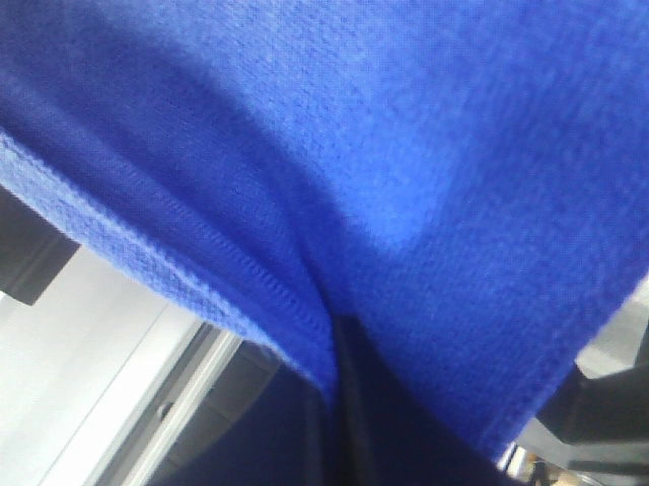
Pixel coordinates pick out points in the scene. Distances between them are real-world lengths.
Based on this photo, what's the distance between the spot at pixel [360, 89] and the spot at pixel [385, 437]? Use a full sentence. Going straight from the spot at pixel [360, 89] to the spot at pixel [385, 437] covers 66 millimeters.
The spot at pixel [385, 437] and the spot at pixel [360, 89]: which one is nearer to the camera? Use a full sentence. Depth-wise, of the spot at pixel [385, 437] and the spot at pixel [360, 89], the nearer is the spot at pixel [385, 437].
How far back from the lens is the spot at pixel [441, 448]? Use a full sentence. The range from the camera to the spot at pixel [441, 448] is 69 millimeters.
